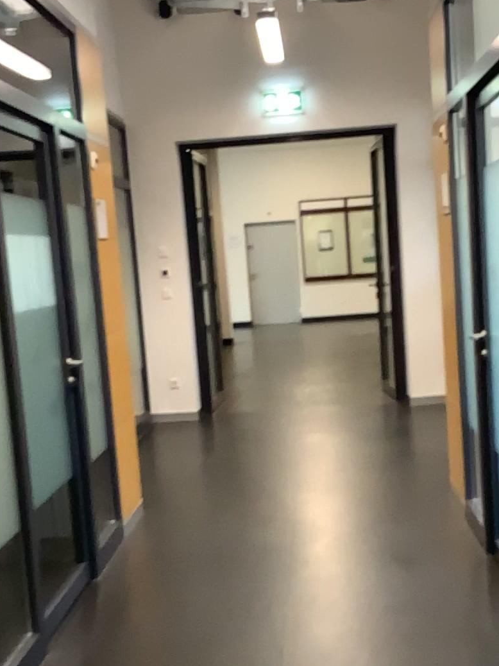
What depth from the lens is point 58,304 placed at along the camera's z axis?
4653mm

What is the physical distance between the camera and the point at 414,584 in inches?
170

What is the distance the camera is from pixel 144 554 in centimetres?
493

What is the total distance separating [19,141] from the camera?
4.09m

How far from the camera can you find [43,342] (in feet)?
14.7
